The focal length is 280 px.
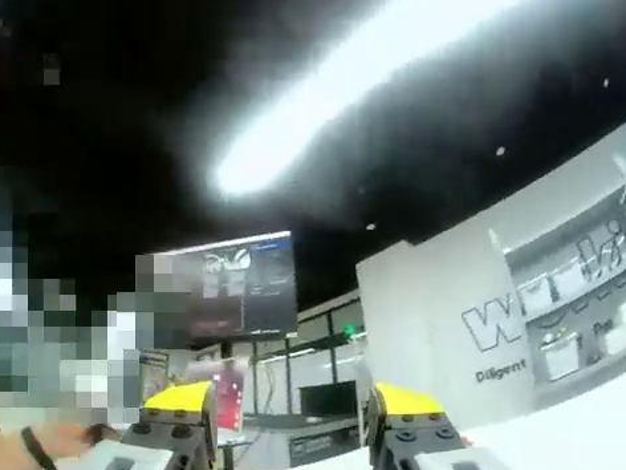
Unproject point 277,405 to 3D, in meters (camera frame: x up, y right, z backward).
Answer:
(-3.060, -0.594, -4.357)

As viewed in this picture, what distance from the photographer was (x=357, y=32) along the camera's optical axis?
4.658ft

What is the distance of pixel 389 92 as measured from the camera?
1.790m

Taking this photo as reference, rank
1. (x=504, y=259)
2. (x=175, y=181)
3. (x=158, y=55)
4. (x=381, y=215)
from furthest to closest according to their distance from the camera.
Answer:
(x=381, y=215)
(x=175, y=181)
(x=504, y=259)
(x=158, y=55)

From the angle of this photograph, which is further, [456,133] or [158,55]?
[456,133]

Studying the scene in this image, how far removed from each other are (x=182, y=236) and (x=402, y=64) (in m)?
2.664

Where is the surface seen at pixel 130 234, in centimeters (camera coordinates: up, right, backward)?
(4.0, -202.4, -266.0)

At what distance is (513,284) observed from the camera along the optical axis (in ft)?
5.618

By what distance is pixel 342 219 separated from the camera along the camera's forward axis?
2.878 metres

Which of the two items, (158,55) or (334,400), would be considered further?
(334,400)

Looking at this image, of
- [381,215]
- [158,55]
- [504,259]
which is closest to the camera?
[158,55]

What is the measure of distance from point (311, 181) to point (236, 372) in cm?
193.4

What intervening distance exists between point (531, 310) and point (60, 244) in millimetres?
5016

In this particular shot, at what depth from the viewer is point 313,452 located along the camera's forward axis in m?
1.927

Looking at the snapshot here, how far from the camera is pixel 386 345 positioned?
275.7 cm

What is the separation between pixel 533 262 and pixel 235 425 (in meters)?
2.764

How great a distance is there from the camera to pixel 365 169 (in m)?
2.375

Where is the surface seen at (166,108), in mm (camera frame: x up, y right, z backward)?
(951, -1044, -1699)

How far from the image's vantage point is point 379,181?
249.8cm

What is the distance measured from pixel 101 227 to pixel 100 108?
1.518m

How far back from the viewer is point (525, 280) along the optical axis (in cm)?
208.1

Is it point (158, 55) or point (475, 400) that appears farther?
point (475, 400)

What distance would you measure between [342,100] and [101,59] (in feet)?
5.590
